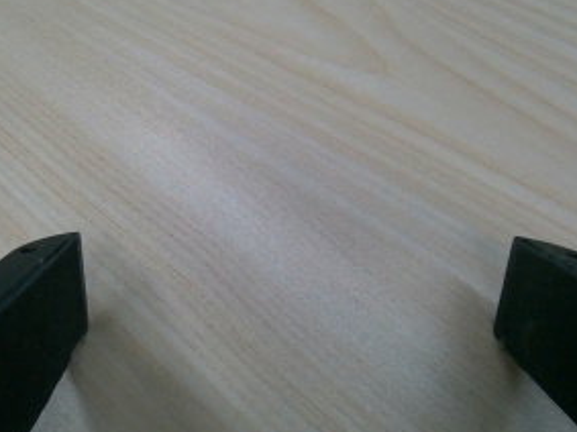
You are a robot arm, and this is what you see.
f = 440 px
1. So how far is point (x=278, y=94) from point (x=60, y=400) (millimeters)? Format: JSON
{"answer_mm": 96}
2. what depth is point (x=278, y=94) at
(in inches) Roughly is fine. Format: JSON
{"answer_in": 5}
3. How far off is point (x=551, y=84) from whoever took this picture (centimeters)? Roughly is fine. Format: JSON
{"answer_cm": 14}
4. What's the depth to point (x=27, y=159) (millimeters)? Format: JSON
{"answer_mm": 113}
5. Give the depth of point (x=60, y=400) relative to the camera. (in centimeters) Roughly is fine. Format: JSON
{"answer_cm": 9}
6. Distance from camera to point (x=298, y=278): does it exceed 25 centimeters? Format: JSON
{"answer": false}
